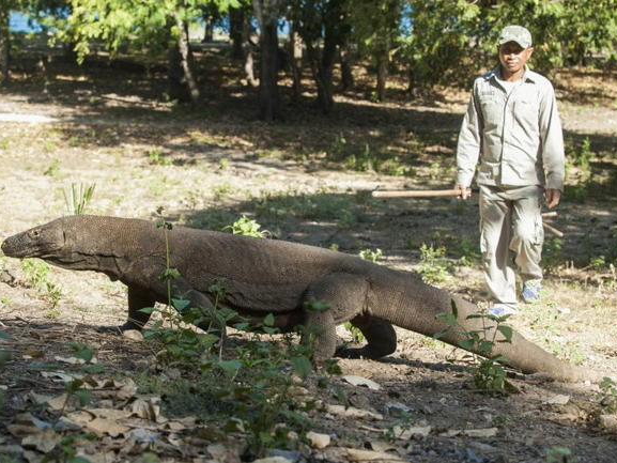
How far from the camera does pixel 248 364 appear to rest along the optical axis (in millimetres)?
3324

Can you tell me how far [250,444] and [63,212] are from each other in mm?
7327

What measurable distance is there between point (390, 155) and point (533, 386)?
11.6m

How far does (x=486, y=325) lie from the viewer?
16.1 ft

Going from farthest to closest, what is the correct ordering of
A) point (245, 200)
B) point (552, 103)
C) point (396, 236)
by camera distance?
point (245, 200) > point (396, 236) > point (552, 103)

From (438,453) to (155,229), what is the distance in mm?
2036

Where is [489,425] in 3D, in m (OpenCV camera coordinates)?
(0.75, 0.81, 3.84)

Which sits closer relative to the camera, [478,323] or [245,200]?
[478,323]

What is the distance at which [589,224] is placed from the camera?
1051cm

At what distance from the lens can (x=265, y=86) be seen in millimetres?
19588

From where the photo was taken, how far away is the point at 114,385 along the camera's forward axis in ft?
11.7

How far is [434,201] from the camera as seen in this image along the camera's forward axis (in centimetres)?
1181

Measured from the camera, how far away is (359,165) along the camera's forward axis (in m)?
14.5

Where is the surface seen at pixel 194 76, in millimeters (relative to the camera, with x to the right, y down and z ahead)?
(-2722, -3690, 21653)

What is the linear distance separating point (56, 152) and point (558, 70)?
19.6m

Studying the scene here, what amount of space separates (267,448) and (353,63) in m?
27.1

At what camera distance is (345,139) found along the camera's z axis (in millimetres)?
17547

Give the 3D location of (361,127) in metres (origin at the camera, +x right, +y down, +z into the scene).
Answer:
(1.14, -2.21, 19.55)

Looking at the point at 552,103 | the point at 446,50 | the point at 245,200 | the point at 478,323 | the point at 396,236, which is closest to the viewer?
the point at 478,323

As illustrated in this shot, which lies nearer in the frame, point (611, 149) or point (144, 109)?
point (611, 149)

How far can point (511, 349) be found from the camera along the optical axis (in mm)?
4677

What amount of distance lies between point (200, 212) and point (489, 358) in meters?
6.47

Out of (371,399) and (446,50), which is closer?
(371,399)
